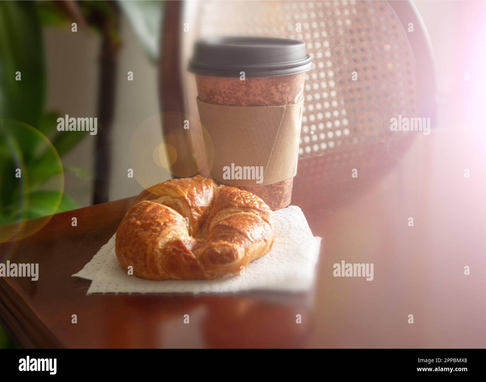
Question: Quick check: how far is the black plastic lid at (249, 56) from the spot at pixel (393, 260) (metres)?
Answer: 0.182

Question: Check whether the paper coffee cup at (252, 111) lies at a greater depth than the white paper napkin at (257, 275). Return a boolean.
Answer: True

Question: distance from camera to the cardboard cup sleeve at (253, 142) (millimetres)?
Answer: 577

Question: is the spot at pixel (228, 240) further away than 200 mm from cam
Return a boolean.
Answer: True

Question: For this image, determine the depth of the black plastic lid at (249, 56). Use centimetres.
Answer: 54.8

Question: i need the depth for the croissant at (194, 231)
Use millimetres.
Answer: 523

